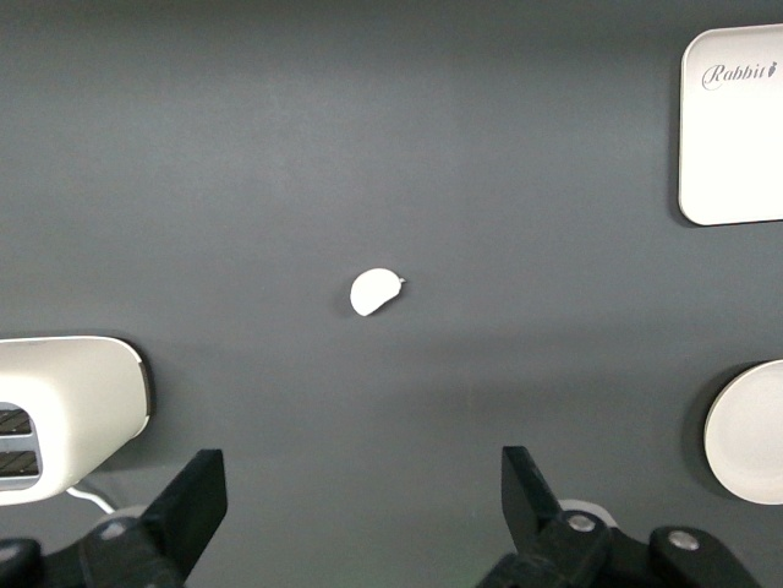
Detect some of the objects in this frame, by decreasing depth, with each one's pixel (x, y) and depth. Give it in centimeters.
small white object: [744, 424], 61.6 cm
small white object: [374, 287], 57.7 cm
small white object: [732, 119], 56.0 cm
small white object: [67, 404], 45.3 cm

